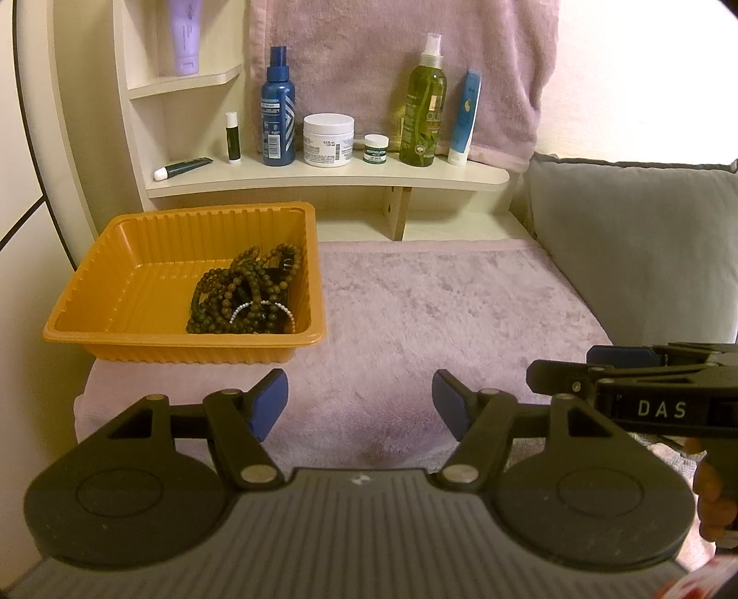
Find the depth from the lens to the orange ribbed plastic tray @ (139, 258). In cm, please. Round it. I'd estimate 32 cm.
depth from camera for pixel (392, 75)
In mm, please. 327 mm.
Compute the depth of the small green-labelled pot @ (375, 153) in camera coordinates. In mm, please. I'd estimate 375 mm.
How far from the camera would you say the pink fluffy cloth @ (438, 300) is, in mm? Somewhere near 369 mm.
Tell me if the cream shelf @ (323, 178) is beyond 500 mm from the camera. no
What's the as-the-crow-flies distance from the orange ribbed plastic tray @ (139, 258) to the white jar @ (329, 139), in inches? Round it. roughly 12 in
